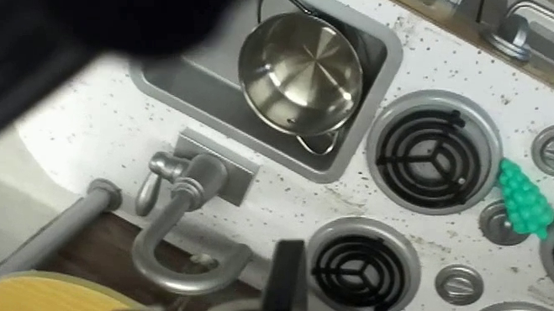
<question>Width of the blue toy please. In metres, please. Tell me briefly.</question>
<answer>Looks like 0.04 m.</answer>
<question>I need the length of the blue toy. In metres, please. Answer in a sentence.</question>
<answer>That's around 0.08 m.</answer>
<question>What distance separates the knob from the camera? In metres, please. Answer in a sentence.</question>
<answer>It's about 0.63 m away.</answer>
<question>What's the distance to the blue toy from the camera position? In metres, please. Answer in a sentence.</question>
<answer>It's about 0.58 m away.</answer>
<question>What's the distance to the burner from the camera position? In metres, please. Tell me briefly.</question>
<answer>Roughly 0.61 m from the viewpoint.</answer>
